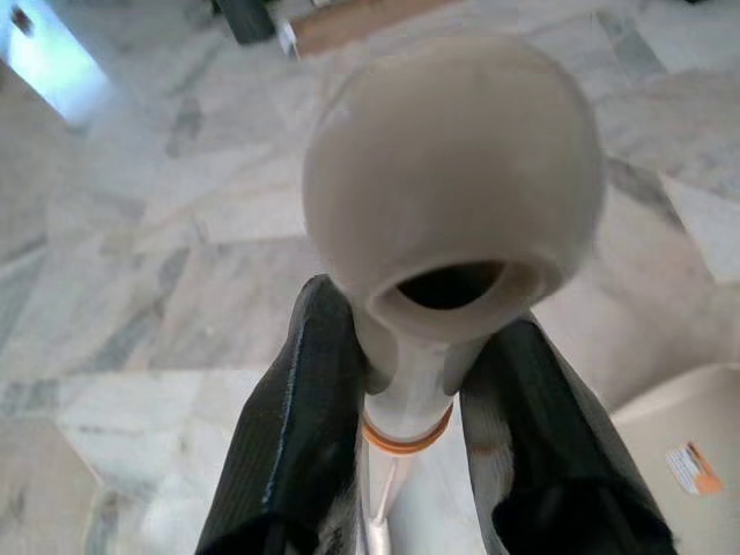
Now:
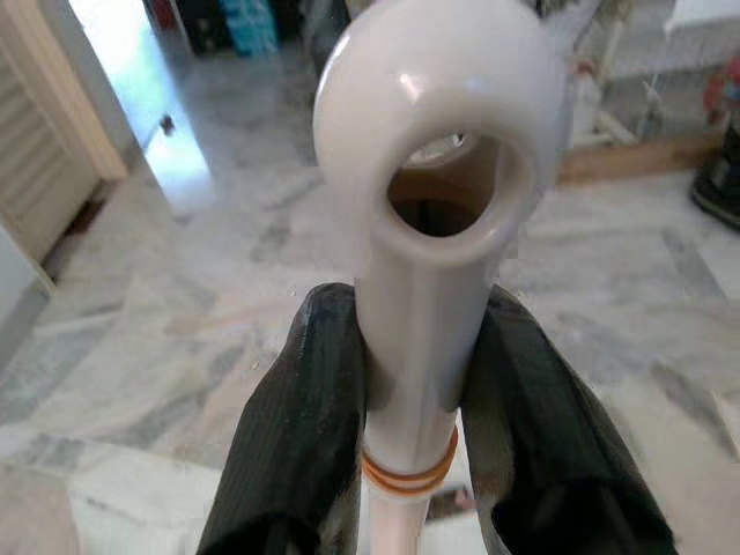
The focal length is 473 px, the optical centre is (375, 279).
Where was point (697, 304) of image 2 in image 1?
[639, 86]
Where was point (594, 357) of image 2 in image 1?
hidden
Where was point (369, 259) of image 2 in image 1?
moved
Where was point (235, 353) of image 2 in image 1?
[181, 255]
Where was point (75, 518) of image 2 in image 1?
[74, 446]
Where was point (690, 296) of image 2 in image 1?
[631, 80]
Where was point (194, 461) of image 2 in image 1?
[171, 368]
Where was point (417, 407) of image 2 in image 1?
moved
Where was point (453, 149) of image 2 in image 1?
moved
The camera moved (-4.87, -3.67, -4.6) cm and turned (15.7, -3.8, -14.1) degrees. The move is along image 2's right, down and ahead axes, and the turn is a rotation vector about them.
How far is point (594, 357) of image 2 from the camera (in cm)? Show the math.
Match in image 1: hidden, so can't triangulate
Estimated depth ≈ 104.8 cm
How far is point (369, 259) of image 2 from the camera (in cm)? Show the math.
Match in image 1: it moved, so can't triangulate
Estimated depth ≈ 6.7 cm
